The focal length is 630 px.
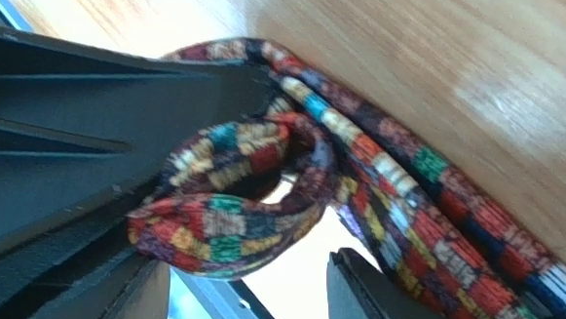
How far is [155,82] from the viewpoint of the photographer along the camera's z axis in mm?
144

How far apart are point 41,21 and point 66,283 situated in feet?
0.942

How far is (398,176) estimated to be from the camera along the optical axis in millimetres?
121

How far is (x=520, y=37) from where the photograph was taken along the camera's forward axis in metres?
0.087

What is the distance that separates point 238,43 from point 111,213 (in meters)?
0.054

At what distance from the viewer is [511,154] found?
0.338 ft

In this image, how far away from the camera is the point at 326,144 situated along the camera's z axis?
132 mm

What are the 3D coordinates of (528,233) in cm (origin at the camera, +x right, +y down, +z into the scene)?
(4.2, 1.3, 11.1)

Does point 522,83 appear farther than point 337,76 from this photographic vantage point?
No

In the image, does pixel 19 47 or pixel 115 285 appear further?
pixel 19 47

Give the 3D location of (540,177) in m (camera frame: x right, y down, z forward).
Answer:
(0.040, 0.003, 0.100)

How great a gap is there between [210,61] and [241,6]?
0.015 meters

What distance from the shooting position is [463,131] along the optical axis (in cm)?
10.9

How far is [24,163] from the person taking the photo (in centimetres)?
13.3

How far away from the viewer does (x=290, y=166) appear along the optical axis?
13.5 centimetres

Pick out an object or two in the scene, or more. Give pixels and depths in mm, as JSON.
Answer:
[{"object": "strip", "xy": [450, 225], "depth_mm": 117}]

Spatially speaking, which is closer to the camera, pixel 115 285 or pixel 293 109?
pixel 115 285

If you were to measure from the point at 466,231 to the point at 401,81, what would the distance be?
0.098ft
